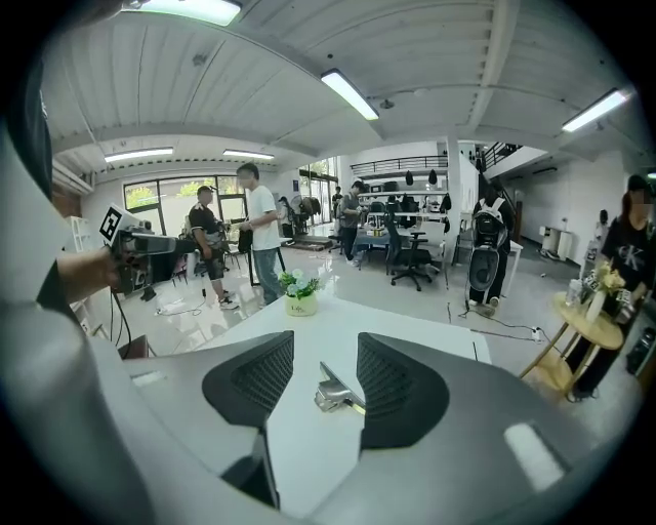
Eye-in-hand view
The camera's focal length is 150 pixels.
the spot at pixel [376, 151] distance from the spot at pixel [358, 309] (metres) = 9.0
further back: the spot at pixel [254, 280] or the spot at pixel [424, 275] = spot at pixel [254, 280]
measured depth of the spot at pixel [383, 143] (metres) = 2.9
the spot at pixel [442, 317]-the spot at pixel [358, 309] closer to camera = spot at pixel [358, 309]
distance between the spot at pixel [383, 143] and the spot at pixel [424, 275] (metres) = 3.0
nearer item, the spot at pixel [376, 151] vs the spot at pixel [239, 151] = spot at pixel [239, 151]
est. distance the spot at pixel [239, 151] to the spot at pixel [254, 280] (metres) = 2.6
